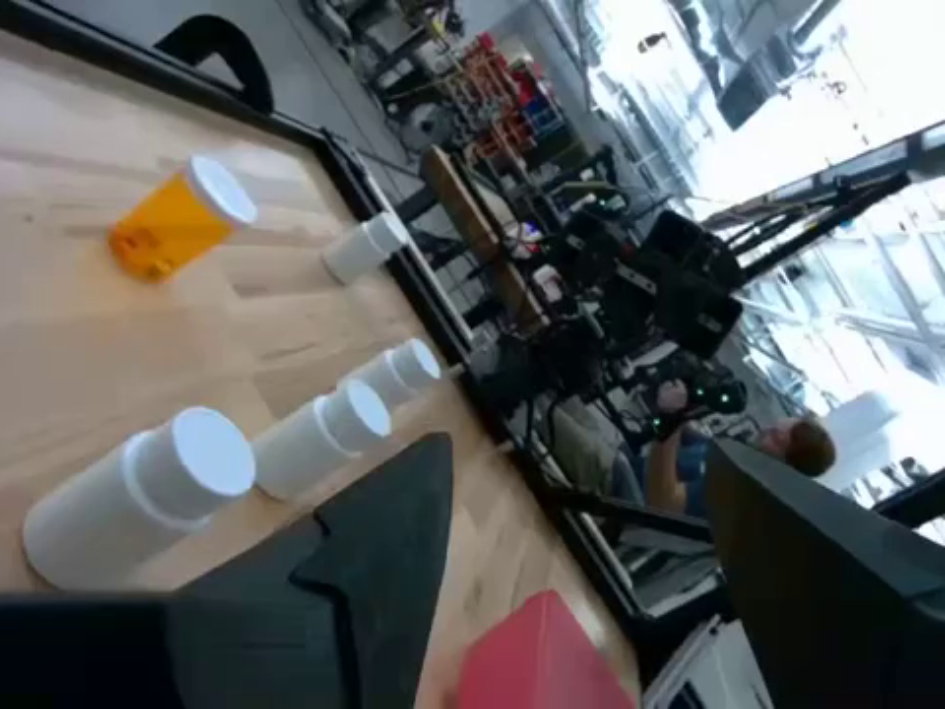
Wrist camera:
Input: depth of the translucent orange bottle
(Unit: centimeters) Return JSON.
Output: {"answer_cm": 32.8}
